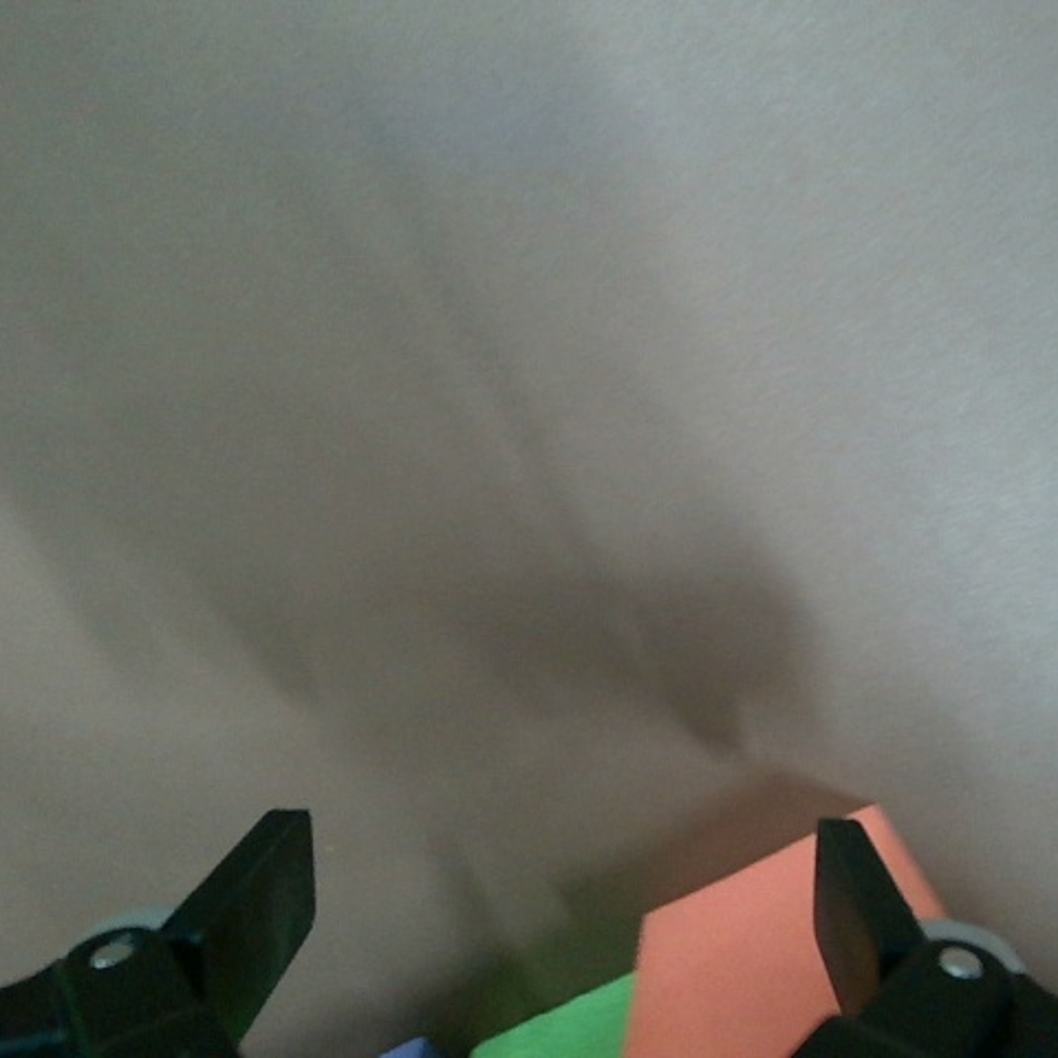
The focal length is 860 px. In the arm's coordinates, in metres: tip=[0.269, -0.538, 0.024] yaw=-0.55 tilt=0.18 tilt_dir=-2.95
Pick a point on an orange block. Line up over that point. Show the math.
Orange block: pixel (732, 979)
Spot straight below the gripper: (593, 780)
Offset right in the image ≈ 0.032 m
Offset up in the image ≈ -0.032 m
Image right, in the arm's axes = (cos(yaw), sin(yaw)) = (cos(-0.55), sin(-0.55)) = (0.853, -0.523)
Image up, in the arm's axes = (-sin(yaw), cos(yaw)) = (0.523, 0.853)
Move = offset right × image right + offset up × image up = 0.032 × (0.853, -0.523) + (-0.032) × (0.523, 0.853) = (0.011, -0.044) m
Goal = tip + move = (0.269, -0.538) + (0.011, -0.044) = (0.280, -0.582) m
Distance to move = √(0.011² + (-0.044)²) = 0.045 m
Lined up to begin with (within 0.02 m)? 0.045 ≥ 0.02, so no
